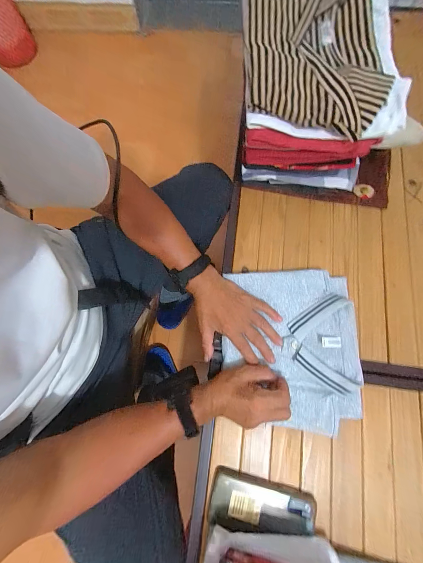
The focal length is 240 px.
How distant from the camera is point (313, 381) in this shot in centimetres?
42.1

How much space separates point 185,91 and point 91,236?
1295 mm

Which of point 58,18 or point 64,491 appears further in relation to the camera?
point 58,18

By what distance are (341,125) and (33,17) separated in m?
1.881

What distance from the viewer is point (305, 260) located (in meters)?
0.497

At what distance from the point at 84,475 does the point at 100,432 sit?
0.156 feet

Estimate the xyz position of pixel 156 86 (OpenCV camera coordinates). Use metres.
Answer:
(-0.312, -1.138, 1.330)

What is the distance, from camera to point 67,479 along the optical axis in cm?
28.2

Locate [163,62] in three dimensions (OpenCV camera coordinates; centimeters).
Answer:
(-25.2, -116.6, 120.7)

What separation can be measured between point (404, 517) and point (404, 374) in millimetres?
219

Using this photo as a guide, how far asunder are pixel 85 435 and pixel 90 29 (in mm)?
1848

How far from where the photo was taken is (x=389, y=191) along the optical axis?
0.497 metres

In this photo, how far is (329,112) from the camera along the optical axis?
32.8 cm

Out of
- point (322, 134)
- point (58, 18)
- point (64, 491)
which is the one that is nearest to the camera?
point (64, 491)

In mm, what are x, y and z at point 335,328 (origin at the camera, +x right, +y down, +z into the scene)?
(224, 81, 433)

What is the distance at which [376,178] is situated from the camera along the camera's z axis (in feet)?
1.631

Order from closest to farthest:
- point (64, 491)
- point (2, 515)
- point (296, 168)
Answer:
point (2, 515) < point (64, 491) < point (296, 168)

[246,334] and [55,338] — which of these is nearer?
[55,338]

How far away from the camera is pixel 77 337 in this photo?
35.9cm

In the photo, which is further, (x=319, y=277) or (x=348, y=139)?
(x=319, y=277)

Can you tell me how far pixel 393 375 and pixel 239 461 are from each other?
310 mm

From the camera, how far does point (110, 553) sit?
0.379 meters

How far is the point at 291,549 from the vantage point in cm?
36.5
